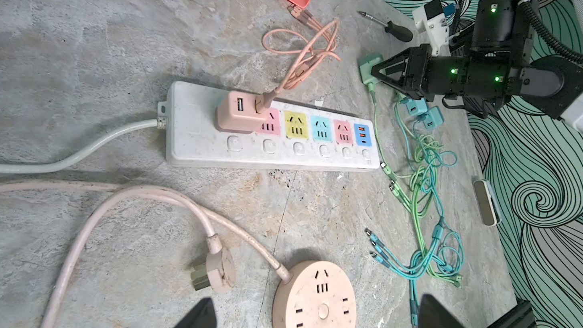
Query: Is the pink adapter at <237, 111> leftward or rightward of the gripper? Reply in plain English.
Result: Left, judging by the image.
Query: How much more forward travel do the fingers need to be level with the pink adapter at <237, 111>? Reply in plain English.
Result: Something like 18.2 centimeters.
